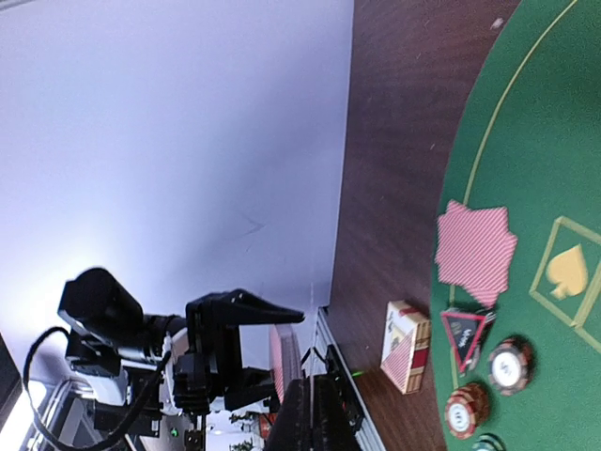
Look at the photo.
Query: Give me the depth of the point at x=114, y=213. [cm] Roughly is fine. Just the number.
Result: 58
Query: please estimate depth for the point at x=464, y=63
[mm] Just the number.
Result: 238
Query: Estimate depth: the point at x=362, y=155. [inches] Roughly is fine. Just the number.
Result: 19
